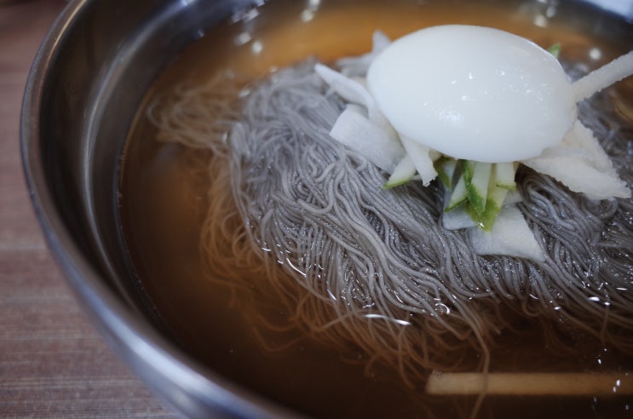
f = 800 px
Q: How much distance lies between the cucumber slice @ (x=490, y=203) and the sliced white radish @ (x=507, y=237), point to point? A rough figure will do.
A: 0.01 meters
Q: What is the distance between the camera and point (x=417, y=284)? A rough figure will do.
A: 0.22 meters
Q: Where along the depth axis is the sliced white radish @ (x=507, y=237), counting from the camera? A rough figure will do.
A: 0.22 meters
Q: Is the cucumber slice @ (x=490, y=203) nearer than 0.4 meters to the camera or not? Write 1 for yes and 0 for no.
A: 1
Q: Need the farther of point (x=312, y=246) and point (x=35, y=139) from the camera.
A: Point (x=312, y=246)
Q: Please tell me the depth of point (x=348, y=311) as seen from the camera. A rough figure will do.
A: 0.22 meters
